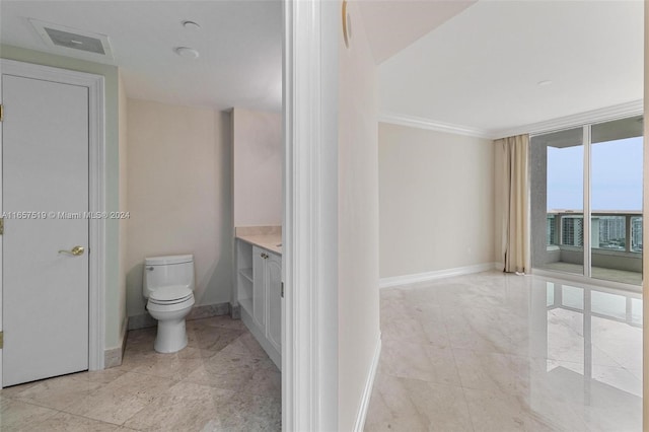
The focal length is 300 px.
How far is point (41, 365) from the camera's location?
6.89ft

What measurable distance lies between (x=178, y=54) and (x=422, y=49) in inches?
74.4

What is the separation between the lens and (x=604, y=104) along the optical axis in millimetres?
3977

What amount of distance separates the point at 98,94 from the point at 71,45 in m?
0.33

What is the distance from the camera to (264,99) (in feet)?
9.94

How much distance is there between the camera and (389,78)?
3.12 metres

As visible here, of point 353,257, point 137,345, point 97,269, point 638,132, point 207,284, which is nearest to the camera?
point 353,257

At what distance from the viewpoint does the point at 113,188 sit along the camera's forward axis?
2.29 m

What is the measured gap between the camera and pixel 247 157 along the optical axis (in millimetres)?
3375

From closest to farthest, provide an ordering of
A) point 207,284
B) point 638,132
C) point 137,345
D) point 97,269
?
1. point 97,269
2. point 137,345
3. point 207,284
4. point 638,132

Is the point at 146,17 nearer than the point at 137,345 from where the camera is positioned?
Yes

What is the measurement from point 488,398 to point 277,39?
2.59 meters

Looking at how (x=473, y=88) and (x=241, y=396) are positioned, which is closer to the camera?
(x=241, y=396)

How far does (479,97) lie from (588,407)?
3.20m

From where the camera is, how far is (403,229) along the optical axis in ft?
14.9

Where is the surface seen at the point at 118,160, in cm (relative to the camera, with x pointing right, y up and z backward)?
(-156, 42, -229)

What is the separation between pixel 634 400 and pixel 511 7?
2.54 meters

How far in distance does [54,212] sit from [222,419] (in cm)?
181

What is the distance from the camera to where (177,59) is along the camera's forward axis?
2201 mm

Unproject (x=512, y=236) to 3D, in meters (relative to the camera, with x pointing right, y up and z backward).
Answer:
(3.20, -0.35, -5.15)

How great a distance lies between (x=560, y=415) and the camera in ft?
5.48

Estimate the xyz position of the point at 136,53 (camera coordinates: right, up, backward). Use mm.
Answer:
(-1311, 1134, -2109)

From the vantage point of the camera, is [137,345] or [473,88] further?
[473,88]
